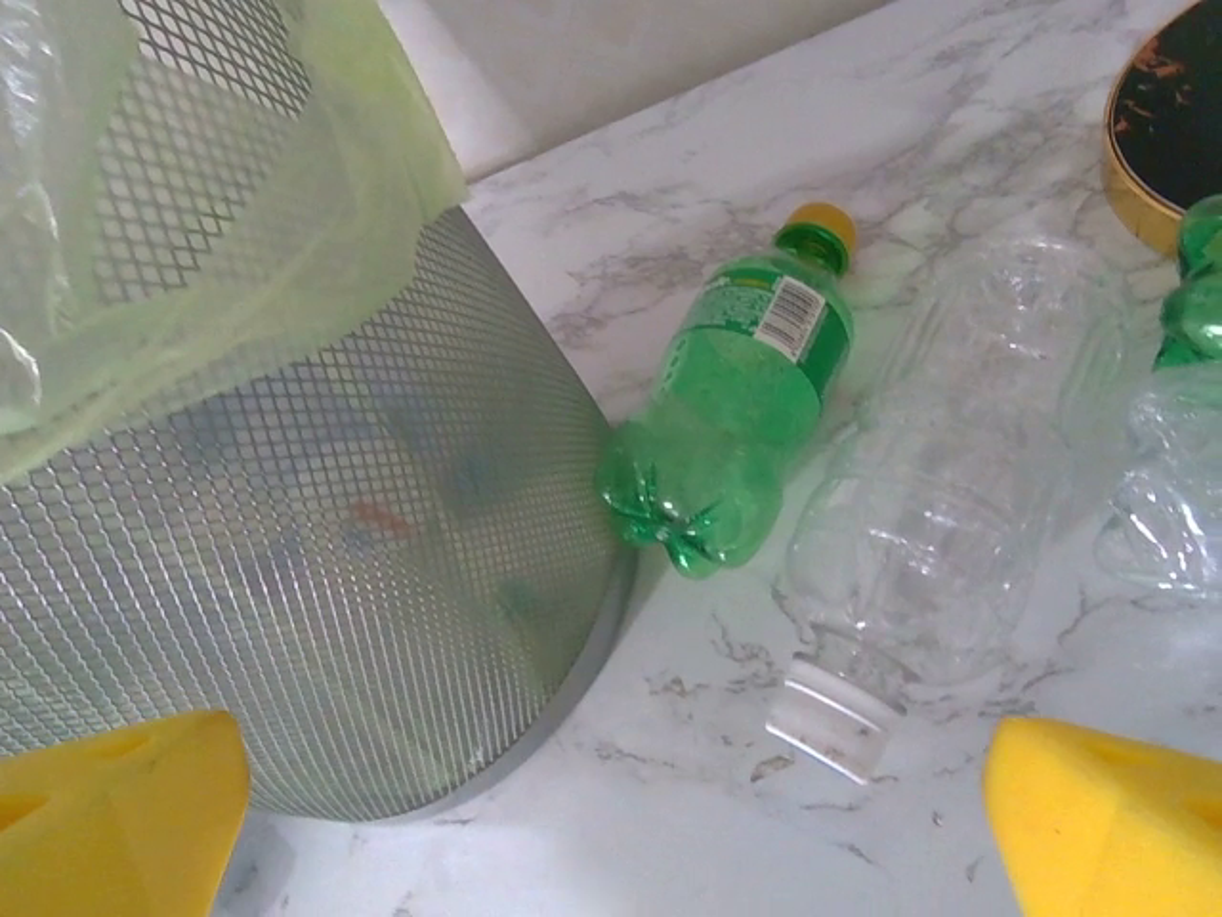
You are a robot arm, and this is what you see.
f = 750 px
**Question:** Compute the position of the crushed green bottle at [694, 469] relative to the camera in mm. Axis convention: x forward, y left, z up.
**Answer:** (233, -26, -1)

